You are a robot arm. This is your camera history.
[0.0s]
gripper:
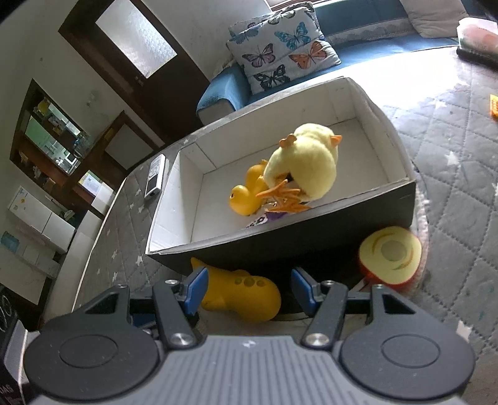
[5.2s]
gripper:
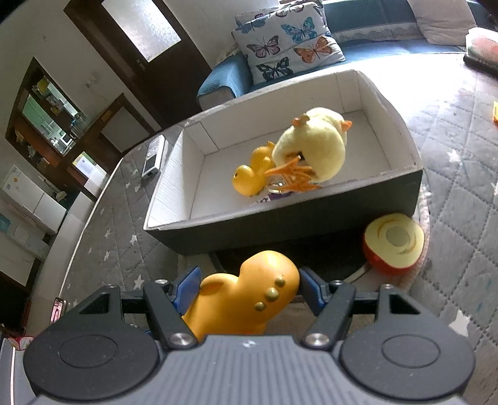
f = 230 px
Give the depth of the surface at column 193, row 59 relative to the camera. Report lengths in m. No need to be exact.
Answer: 1.74 metres
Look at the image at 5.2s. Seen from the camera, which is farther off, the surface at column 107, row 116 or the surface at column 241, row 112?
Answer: the surface at column 107, row 116
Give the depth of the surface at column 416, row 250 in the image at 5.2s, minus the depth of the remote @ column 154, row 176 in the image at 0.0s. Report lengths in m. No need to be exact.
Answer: -0.37 metres
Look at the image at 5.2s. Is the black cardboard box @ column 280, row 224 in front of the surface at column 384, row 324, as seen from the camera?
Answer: nope
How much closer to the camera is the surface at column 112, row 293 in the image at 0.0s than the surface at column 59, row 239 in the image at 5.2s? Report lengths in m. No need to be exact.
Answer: 2.72 metres
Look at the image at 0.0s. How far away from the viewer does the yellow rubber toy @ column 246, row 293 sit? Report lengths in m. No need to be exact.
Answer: 0.19 metres
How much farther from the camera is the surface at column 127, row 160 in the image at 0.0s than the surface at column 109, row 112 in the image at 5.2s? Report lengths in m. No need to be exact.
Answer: 0.78 metres
